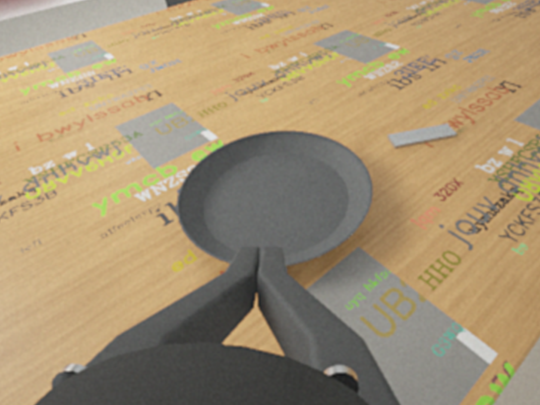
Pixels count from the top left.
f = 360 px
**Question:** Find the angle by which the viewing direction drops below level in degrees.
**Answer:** 45°

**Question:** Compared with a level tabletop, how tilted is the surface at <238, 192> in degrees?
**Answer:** 0°

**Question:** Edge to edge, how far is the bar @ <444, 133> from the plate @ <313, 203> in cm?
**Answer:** 5 centimeters

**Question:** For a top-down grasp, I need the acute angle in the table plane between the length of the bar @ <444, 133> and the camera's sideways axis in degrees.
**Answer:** 9°

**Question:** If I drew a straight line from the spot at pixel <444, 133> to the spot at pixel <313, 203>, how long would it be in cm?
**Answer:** 16 centimeters

